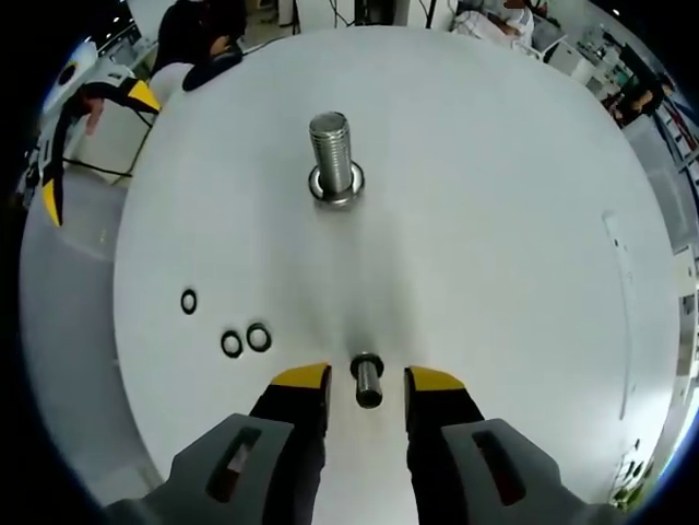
spatial distance the surface at column 175, row 269 to the surface at column 366, row 281: 15.4 centimeters
range to the surface at column 428, row 82: 19.3 centimeters
the surface at column 200, row 254 z distance from camera: 14.9 centimeters
sensor-to-surface at column 270, row 267 distance: 14.6 centimeters
distance from camera to the surface at column 178, row 233: 15.4 centimeters
